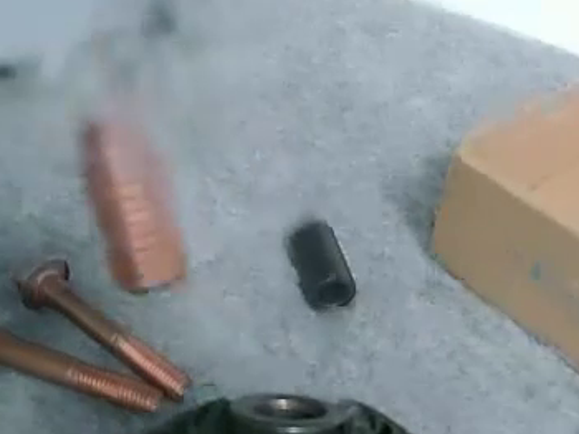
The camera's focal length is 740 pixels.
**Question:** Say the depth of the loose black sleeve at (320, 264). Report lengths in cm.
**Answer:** 26.8 cm

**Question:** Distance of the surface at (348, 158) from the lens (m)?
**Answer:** 0.341 m

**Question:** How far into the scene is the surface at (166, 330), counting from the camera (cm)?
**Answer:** 25.9 cm

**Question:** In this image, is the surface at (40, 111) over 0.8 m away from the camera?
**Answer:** nope

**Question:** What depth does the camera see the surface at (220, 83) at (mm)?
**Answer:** 379 mm

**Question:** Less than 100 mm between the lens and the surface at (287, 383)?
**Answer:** nope

